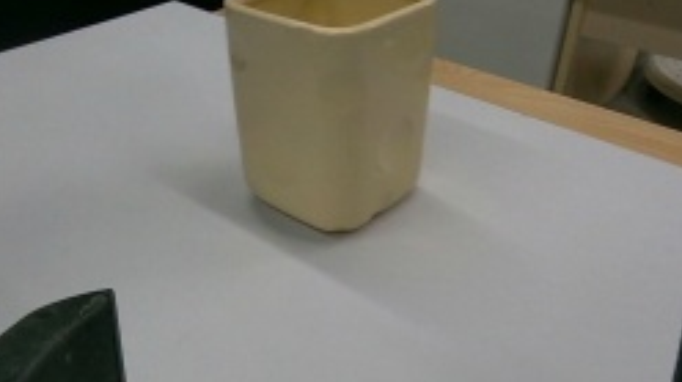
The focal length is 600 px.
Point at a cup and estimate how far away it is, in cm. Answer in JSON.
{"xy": [336, 97], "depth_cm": 26.1}
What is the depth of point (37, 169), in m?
0.371
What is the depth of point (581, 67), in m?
1.507
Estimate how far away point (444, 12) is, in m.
1.543
